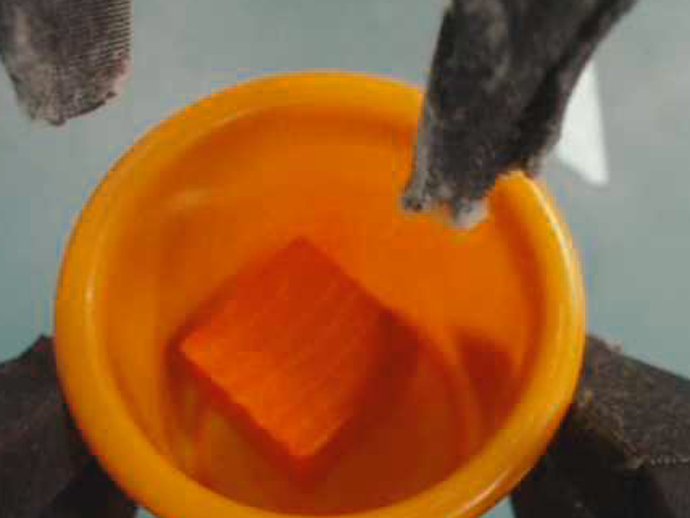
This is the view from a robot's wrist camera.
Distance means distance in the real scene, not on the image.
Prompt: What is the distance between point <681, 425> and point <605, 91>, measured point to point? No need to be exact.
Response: ~19 cm

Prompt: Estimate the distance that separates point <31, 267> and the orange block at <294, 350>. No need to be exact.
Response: That's roughly 14 cm.

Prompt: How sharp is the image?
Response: Slightly blurry and soft

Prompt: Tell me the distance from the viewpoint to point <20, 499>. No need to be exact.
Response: It's roughly 10 cm from the lens.

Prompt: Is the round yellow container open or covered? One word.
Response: Open

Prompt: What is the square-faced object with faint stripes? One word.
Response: Block

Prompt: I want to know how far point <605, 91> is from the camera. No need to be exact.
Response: It's 27 cm away.

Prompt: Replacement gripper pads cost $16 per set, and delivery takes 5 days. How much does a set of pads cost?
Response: $16 per set

